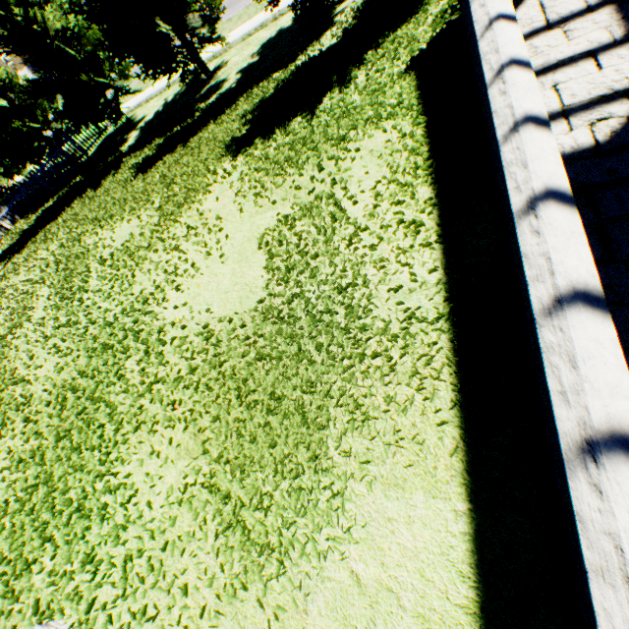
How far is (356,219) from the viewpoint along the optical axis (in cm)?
436

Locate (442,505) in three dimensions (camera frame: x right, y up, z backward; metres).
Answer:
(1.01, -1.50, -2.46)

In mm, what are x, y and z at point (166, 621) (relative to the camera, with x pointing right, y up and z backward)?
(-1453, -3017, -3090)

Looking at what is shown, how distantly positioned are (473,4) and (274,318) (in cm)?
430

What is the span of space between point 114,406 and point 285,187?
15.1ft

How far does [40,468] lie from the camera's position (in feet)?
16.4

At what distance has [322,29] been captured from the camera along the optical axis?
10344 mm

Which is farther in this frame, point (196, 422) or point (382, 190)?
point (382, 190)

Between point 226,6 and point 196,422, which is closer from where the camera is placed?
point 196,422

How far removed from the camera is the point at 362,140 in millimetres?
5281

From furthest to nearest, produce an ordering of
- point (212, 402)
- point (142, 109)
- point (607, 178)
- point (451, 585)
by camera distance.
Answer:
point (142, 109)
point (212, 402)
point (607, 178)
point (451, 585)

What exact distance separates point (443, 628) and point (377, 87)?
24.7 ft

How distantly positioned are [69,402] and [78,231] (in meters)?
6.90

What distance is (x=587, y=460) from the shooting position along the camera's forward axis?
156 centimetres

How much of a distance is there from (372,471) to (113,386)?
4.44m

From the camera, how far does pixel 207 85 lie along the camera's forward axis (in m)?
13.3

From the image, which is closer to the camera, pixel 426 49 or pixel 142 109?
pixel 426 49

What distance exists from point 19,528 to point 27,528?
119 mm

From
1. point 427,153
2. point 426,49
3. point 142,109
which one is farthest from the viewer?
point 142,109

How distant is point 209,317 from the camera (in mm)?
4875

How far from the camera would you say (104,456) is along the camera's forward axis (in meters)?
4.43

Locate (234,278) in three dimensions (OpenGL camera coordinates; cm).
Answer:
(-129, 58, -506)

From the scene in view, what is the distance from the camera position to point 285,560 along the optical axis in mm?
2791
